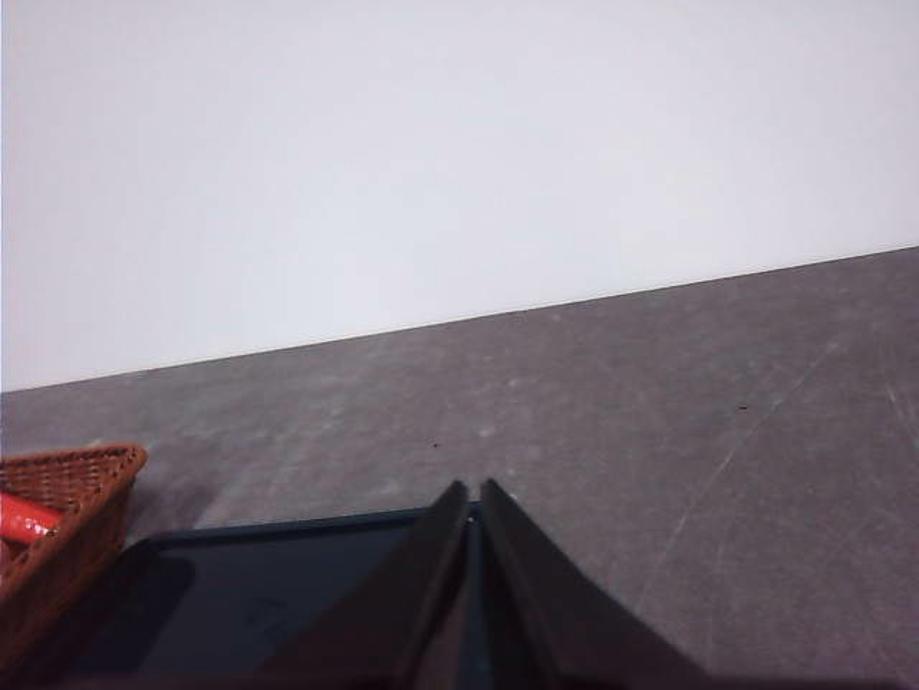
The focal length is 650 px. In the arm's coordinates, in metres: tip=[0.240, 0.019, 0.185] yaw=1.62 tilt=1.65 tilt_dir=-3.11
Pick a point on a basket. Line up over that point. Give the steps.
Basket: pixel (49, 581)
Spot straight below the gripper: below the picture
Offset right in the picture ≈ -0.268 m
Offset up in the picture ≈ 0.198 m
Picture right, in the arm's axes = (cos(yaw), sin(yaw)) = (cos(1.62), sin(1.62)) = (-0.049, 0.999)
Picture up, in the arm's axes = (-sin(yaw), cos(yaw)) = (-0.999, -0.049)
Move = offset right * picture right + offset up * picture up = -0.268 * (-0.049, 0.999) + 0.198 * (-0.999, -0.049) = (-0.185, -0.277) m
Goal = tip + move = (0.240, 0.019) + (-0.185, -0.277) = (0.055, -0.258) m
Length of the move = sqrt((-0.185)^2 + (-0.277)^2) = 0.333 m
Lined up before the move (within 0.02 m)? 0.333 >= 0.02, so no
